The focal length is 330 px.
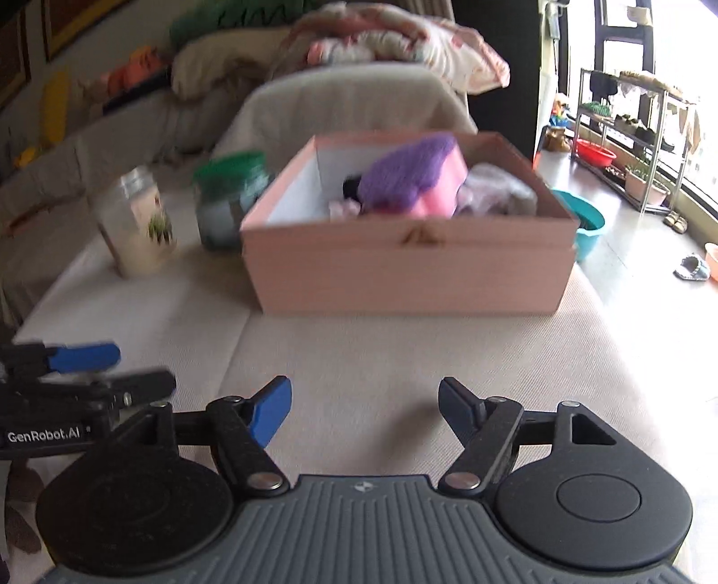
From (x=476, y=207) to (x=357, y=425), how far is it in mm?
150

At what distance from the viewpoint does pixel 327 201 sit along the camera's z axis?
1.130ft

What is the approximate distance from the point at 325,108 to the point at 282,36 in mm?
671

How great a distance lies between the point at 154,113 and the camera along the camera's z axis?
856 mm

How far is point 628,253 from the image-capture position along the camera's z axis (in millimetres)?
1123

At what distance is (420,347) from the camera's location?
188 mm

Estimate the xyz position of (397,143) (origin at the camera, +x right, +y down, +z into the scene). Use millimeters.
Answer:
(35, -160, 312)

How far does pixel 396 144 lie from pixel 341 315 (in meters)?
0.202

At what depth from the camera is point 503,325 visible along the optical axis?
7.60 inches

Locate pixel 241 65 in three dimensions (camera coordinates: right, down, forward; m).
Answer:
(-0.353, -0.678, 0.746)

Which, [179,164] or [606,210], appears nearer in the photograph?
[179,164]

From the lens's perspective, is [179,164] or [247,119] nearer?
[247,119]

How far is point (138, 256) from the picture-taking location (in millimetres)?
263

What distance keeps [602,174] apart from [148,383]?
2586 mm

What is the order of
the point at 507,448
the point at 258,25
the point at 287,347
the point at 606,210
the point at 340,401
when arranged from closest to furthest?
the point at 507,448, the point at 340,401, the point at 287,347, the point at 258,25, the point at 606,210

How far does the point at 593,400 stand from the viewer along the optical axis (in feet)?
0.476

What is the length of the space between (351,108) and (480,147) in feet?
0.517

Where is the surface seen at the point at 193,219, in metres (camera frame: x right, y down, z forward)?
(-0.201, -0.096, 0.352)

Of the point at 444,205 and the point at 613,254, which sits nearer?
the point at 444,205

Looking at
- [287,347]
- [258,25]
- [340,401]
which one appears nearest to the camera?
[340,401]

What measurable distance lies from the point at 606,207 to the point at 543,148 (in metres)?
1.101

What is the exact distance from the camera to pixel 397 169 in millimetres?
197

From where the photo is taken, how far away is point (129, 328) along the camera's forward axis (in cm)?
22.4
